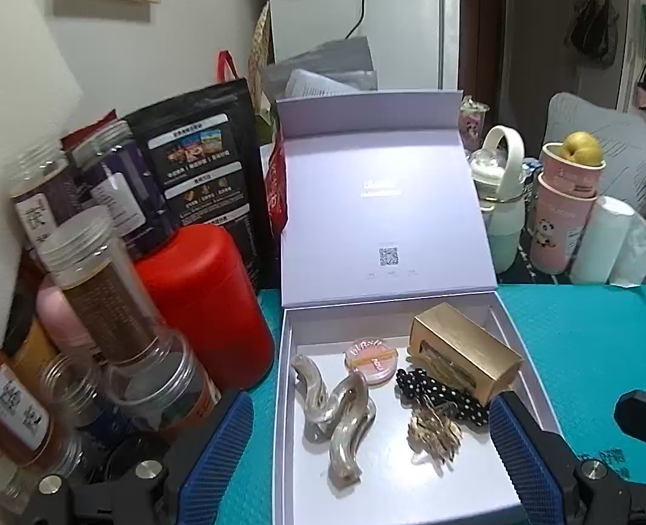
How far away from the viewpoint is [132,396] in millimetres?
244

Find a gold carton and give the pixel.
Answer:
(464, 354)

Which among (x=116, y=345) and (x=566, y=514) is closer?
(x=566, y=514)

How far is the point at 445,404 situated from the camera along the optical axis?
0.283 metres

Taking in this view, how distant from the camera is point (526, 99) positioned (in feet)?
8.625

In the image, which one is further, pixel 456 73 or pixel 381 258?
pixel 456 73

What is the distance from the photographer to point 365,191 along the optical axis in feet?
1.350

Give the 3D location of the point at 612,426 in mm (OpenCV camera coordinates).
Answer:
(282, 159, 258)

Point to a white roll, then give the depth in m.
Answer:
(603, 241), 0.389 m

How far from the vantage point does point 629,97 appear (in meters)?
1.240

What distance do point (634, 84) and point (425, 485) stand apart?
202.2 cm

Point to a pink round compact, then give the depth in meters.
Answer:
(371, 361), 0.359 meters

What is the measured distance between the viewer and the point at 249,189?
40.6 cm

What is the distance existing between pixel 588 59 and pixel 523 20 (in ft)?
3.977

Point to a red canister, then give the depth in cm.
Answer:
[206,308], 30.0 cm

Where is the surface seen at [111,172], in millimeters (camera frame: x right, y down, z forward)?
(-181, -79, 274)

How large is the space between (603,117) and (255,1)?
101.6cm

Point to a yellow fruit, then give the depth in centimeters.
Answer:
(581, 150), 35.2 centimeters

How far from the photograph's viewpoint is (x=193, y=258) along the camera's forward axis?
296 mm

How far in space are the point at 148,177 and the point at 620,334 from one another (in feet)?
1.774

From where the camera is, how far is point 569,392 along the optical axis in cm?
30.2

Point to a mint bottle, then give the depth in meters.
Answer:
(503, 199), 0.398 meters

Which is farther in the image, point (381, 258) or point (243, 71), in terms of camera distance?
point (243, 71)
